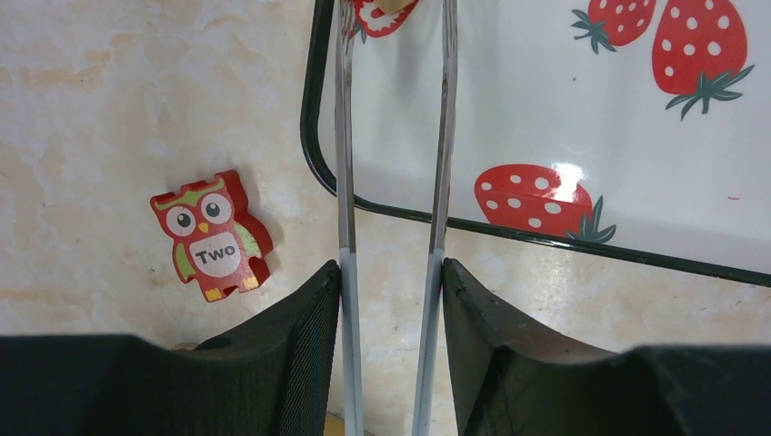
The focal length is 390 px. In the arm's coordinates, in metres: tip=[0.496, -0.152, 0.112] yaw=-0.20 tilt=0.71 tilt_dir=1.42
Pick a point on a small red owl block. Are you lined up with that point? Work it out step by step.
Small red owl block: at (223, 244)
Going straight down, the gripper lands at: (398, 226)
Gap right in the picture ≈ -0.100 m
Gap up in the picture ≈ -0.009 m
Picture right, in the arm's axes = (cos(yaw), sin(yaw)) = (cos(-0.20), sin(-0.20)) = (0.980, -0.199)
Picture up, in the arm's axes = (-sin(yaw), cos(yaw)) = (0.199, 0.980)
Move = gap right × picture right + gap up × picture up = -0.100 × (0.980, -0.199) + (-0.009) × (0.199, 0.980) = (-0.100, 0.011) m
New position = tip + move = (0.496, -0.152) + (-0.100, 0.011) = (0.396, -0.141) m
Distance to move = √((-0.100)² + 0.011²) = 0.101 m
Lined up (within 0.02 m)? 0.101 ≥ 0.02, so no
